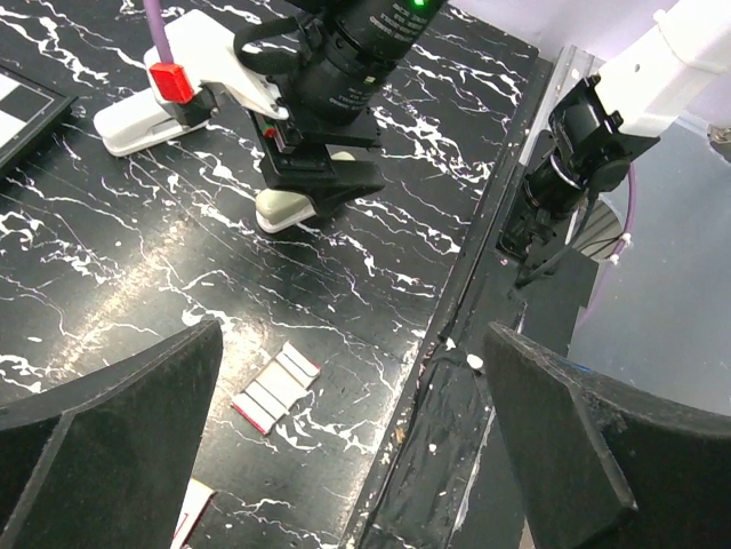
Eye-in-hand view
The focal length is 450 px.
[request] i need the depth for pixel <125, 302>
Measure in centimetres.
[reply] I'd say 38.4 centimetres.
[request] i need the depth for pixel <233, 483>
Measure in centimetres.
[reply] I'd say 34.4 centimetres.
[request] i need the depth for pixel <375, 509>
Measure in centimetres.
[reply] I'd say 35.9 centimetres.
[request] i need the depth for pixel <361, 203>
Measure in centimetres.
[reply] I'd say 47.3 centimetres.
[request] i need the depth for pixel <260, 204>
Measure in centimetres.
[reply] I'd say 40.7 centimetres.
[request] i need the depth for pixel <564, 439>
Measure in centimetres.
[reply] I'd say 9.2 centimetres.
